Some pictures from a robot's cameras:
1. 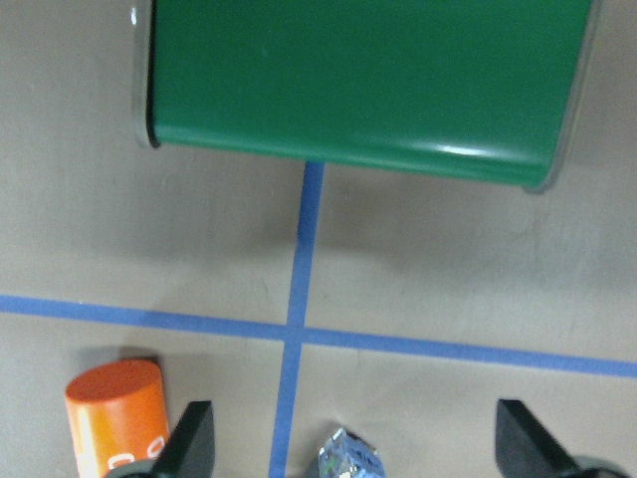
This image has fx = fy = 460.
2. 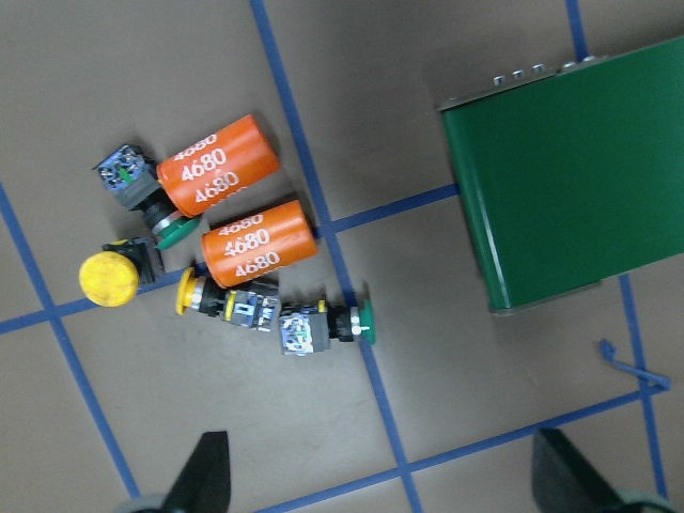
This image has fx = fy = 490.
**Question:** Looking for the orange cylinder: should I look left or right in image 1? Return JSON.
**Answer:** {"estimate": "left"}

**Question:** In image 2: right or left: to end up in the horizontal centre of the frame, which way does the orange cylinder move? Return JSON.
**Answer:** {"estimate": "right"}

